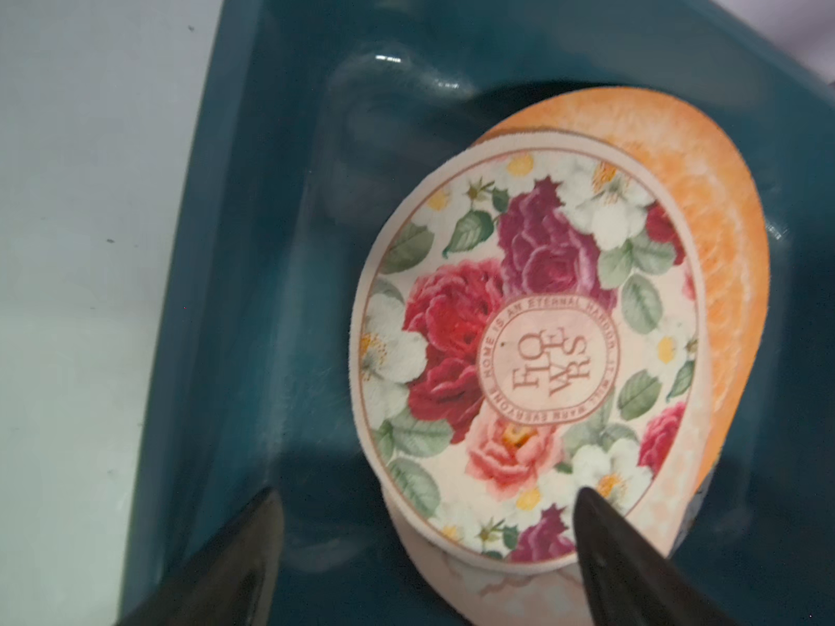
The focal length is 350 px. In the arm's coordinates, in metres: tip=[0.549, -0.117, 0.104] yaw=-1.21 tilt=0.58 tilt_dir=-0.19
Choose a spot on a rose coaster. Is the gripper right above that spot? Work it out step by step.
Rose coaster: pixel (529, 340)
Going straight down, the gripper lands at: (394, 442)
Gap right in the image: about 0.058 m
Gap up in the image: about 0.039 m
Image right, in the arm's axes = (cos(yaw), sin(yaw)) = (cos(-1.21), sin(-1.21)) = (0.353, -0.936)
Image up, in the arm's axes = (-sin(yaw), cos(yaw)) = (0.936, 0.353)
Move = gap right * image right + gap up * image up = 0.058 * (0.353, -0.936) + 0.039 * (0.936, 0.353) = (0.057, -0.041) m
Goal = tip + move = (0.549, -0.117) + (0.057, -0.041) = (0.606, -0.158) m
Length of the move = sqrt(0.057^2 + (-0.041)^2) = 0.070 m
Lined up (within 0.02 m)? 0.070 >= 0.02, so no
